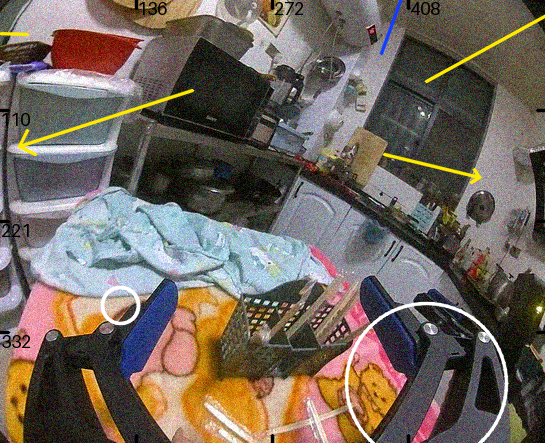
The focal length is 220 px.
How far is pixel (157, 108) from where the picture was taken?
525 mm

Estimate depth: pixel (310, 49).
1349 mm

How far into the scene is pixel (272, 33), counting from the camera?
1014 mm

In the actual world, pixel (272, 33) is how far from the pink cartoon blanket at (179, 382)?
1577 mm

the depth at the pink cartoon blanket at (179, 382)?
223 mm

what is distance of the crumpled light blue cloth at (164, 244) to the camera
422 mm

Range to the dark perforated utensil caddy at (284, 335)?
267 mm

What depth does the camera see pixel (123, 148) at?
772 mm

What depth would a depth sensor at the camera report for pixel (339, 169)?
1812 mm

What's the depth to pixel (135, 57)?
563 mm

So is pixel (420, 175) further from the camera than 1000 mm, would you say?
yes

